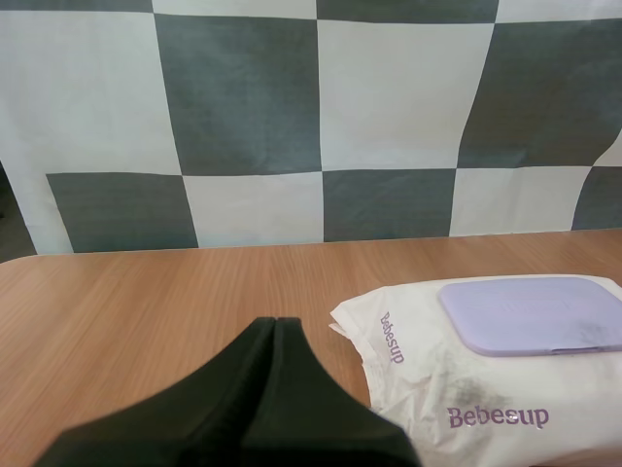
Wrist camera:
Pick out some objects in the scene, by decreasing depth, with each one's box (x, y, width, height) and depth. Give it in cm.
checkered cloth: [0, 0, 622, 253], 38.8 cm
white wet wipes pack: [331, 276, 291, 191], 19.2 cm

